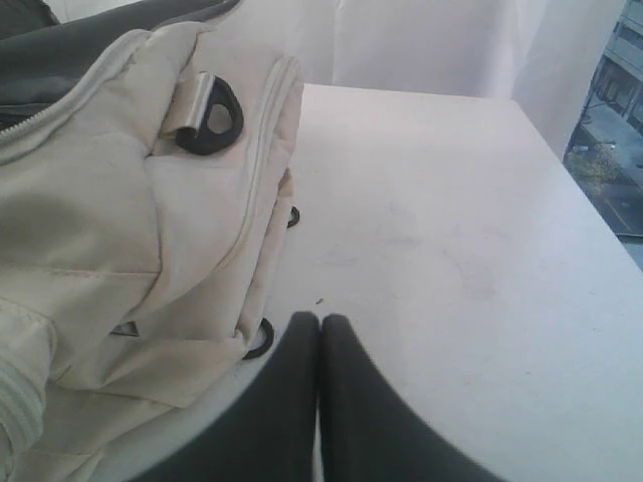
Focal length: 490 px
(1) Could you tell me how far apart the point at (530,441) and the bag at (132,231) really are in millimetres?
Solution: 247
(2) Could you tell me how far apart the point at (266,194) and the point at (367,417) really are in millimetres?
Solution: 215
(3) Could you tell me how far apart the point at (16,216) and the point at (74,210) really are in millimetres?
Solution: 19
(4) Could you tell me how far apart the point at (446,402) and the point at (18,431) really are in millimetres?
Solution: 231
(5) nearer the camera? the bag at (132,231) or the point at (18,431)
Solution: point at (18,431)
